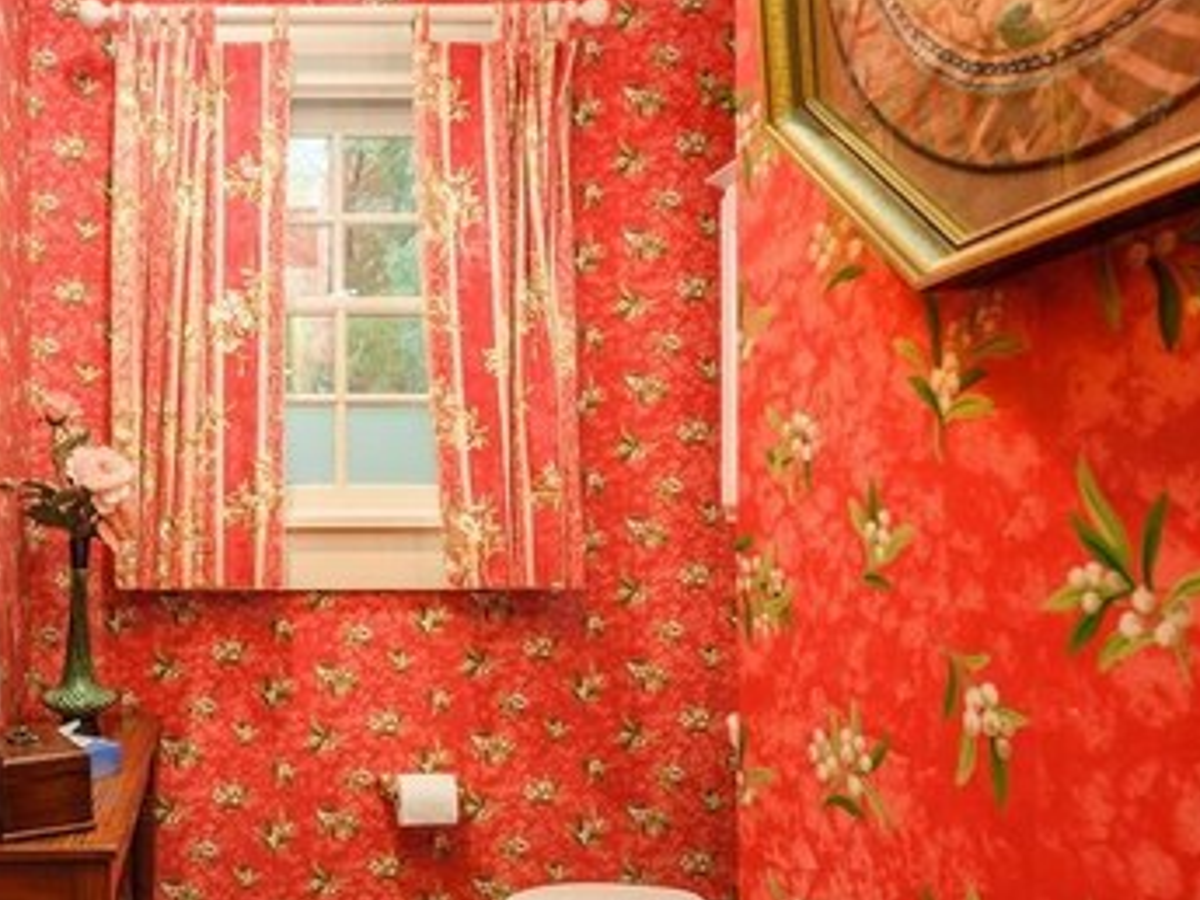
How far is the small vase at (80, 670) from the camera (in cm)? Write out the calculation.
Opposite edges: (94, 538), (66, 725)
True size ~ 37.3 cm
Size in pixels = sqrt((94 - 66)**2 + (725 - 538)**2) = 189 px
Focal length ~ 1020 px
Depth = focal length * true size / size in pixels = 1020 * 37.3 / 189 = 201.3 cm
